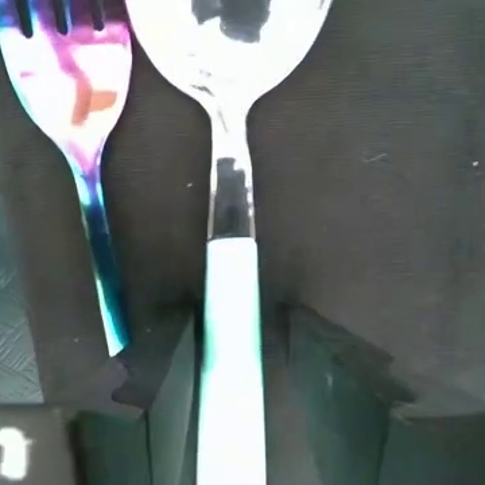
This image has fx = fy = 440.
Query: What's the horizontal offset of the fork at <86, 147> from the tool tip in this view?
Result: left by 3.3 cm
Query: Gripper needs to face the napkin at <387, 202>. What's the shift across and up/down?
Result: right by 3.5 cm, then up by 2.9 cm
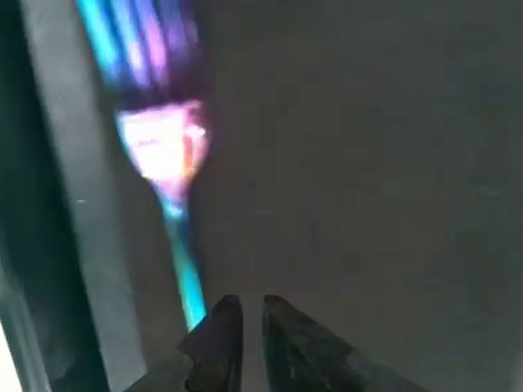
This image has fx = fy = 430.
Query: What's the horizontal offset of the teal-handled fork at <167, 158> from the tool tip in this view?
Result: left by 2.5 cm
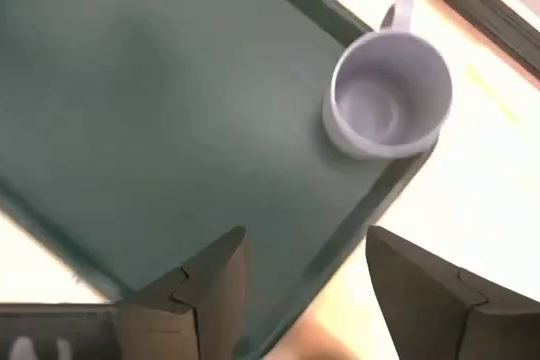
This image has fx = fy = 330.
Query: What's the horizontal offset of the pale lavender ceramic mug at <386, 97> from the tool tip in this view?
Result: right by 9.5 cm
